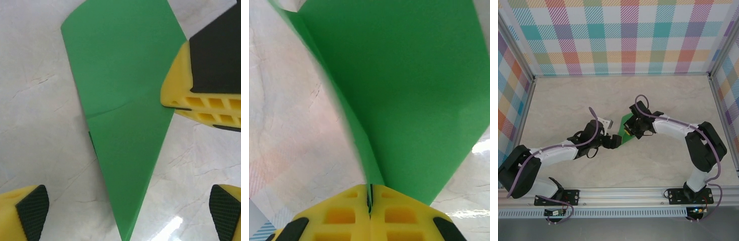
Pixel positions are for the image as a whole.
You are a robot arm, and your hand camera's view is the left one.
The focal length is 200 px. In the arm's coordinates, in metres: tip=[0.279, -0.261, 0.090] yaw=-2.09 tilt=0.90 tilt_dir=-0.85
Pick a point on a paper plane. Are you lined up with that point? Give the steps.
Paper plane: at (122, 100)
Going straight down, the gripper lands at: (92, 197)
Gap right in the image ≈ 0.013 m
Gap up in the image ≈ 0.073 m
Image right, in the arm's axes = (cos(yaw), sin(yaw)) = (cos(-2.09), sin(-2.09)) = (-0.496, -0.868)
Image up, in the arm's axes = (-sin(yaw), cos(yaw)) = (0.868, -0.496)
Move = gap right × image right + gap up × image up = 0.013 × (-0.496, -0.868) + 0.073 × (0.868, -0.496) = (0.057, -0.047) m
Target = tip + move = (0.279, -0.261) + (0.057, -0.047) = (0.336, -0.308) m
Distance to move = √(0.057² + (-0.047)²) = 0.074 m
Lined up (within 0.02 m)? 0.074 ≥ 0.02, so no
